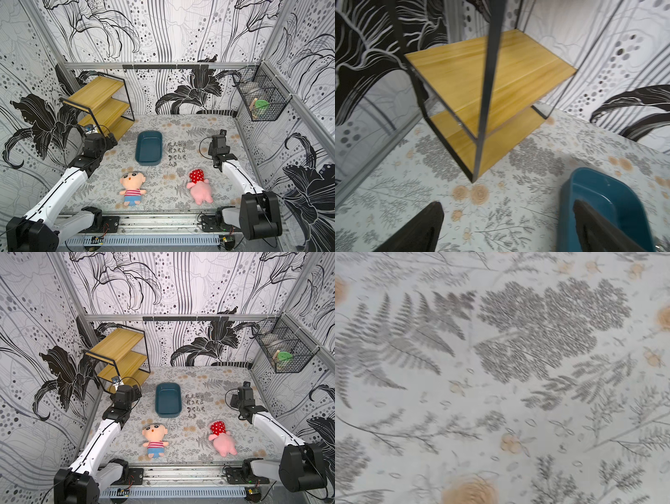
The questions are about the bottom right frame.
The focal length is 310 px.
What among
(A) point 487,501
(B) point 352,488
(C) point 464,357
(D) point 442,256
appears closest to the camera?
(A) point 487,501

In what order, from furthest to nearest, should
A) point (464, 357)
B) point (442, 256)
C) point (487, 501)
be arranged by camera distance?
point (442, 256) → point (464, 357) → point (487, 501)

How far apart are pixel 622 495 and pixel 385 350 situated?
229 mm

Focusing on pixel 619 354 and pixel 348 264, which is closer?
pixel 619 354

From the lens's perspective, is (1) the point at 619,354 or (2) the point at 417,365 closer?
(1) the point at 619,354

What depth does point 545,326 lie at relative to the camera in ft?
0.971

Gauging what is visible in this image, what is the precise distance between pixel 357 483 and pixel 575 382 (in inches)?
7.00

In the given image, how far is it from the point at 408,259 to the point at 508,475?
23.0 cm

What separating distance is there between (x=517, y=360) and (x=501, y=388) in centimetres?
2.8

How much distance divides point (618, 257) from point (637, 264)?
21mm

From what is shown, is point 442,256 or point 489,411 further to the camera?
point 442,256

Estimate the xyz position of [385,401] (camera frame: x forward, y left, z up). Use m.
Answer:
(0.281, 0.089, -0.020)

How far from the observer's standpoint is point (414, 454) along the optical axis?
0.839ft

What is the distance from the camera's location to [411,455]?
0.256m

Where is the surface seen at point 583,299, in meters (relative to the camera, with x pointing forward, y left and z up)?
(0.305, -0.080, 0.071)

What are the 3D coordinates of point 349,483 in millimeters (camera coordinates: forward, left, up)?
(253, 105, -73)

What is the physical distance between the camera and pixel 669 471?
21.4cm

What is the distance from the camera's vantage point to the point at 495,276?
33.2cm

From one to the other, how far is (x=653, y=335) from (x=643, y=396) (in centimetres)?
6.2

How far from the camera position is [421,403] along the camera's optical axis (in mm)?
276

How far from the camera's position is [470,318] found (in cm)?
31.1

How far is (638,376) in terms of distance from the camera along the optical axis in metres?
0.257

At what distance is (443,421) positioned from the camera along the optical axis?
265 mm
